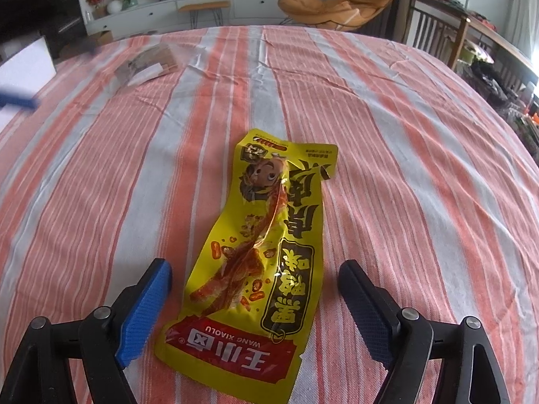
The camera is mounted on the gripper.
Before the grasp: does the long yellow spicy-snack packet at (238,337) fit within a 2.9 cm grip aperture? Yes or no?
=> No.
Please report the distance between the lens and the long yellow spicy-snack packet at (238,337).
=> Looks like 9 cm.
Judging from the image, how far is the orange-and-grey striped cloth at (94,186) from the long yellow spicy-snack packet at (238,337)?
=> I get 14 cm.
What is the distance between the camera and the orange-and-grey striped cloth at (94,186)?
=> 15 cm, roughly.
